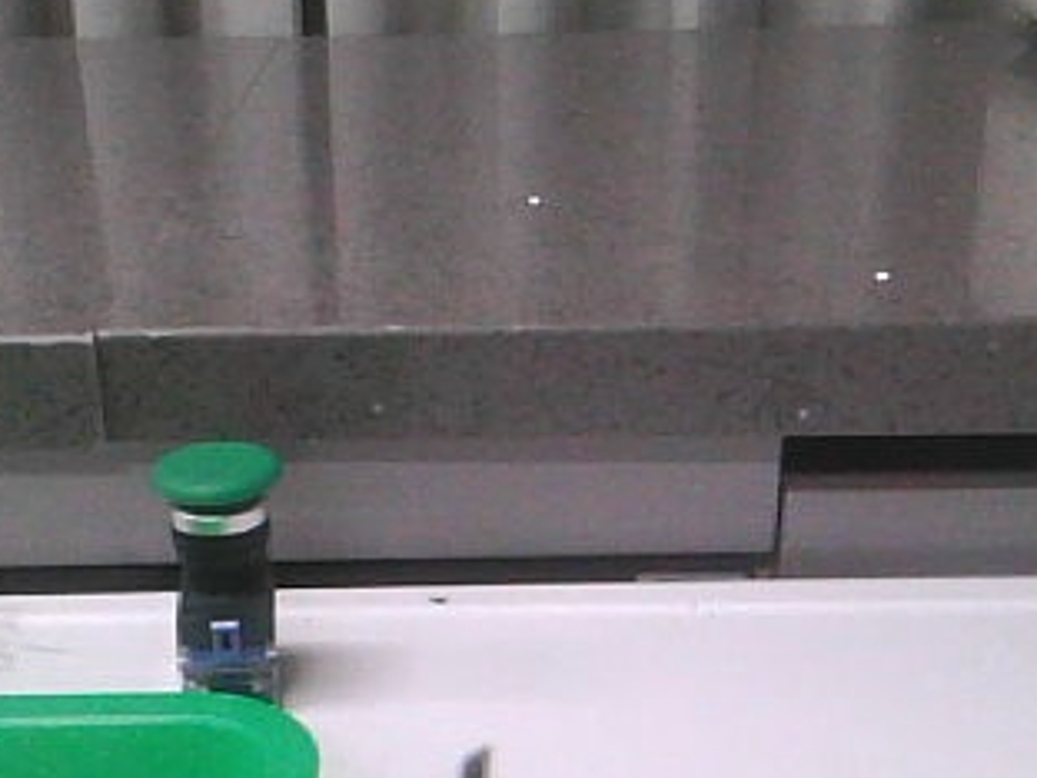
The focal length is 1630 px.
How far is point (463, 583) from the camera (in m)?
0.576
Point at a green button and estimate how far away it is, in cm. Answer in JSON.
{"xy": [224, 473], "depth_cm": 47.2}
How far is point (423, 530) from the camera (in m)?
0.570
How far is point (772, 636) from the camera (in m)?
0.532
